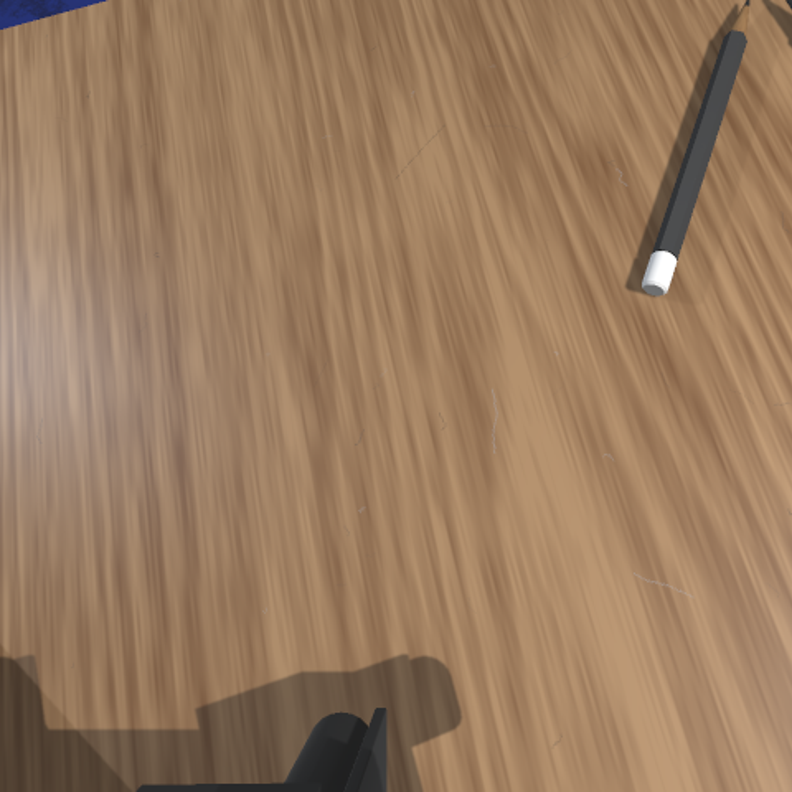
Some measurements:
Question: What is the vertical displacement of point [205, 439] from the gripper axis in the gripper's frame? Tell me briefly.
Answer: Offset is 40 mm up.

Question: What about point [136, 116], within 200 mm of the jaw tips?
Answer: No

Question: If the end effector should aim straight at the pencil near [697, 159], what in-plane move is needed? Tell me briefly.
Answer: 49 mm right and 144 mm up, roughly.

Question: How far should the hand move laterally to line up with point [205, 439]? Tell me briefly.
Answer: 130 mm left, more or less.

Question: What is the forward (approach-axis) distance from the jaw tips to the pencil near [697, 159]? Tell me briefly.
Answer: 166 mm more.

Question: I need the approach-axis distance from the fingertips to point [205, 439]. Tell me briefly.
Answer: 156 mm more.

